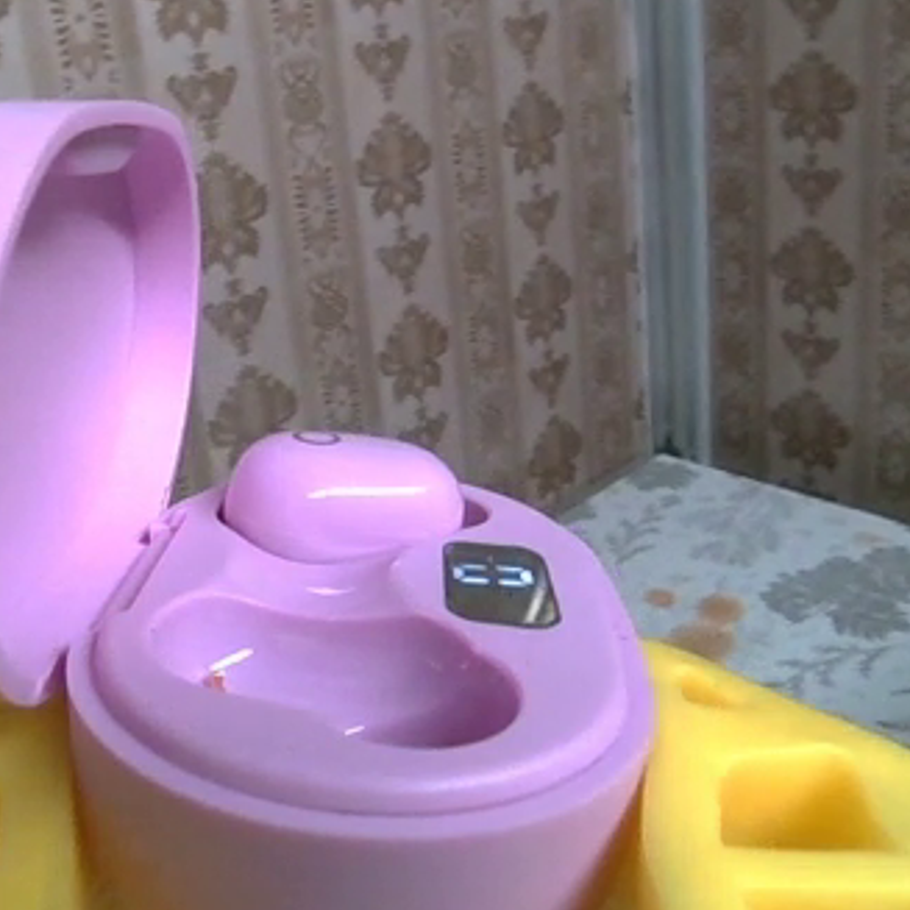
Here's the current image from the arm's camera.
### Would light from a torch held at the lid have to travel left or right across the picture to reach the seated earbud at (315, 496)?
right

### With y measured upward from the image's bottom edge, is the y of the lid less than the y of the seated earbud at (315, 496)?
no

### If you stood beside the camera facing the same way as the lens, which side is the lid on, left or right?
left

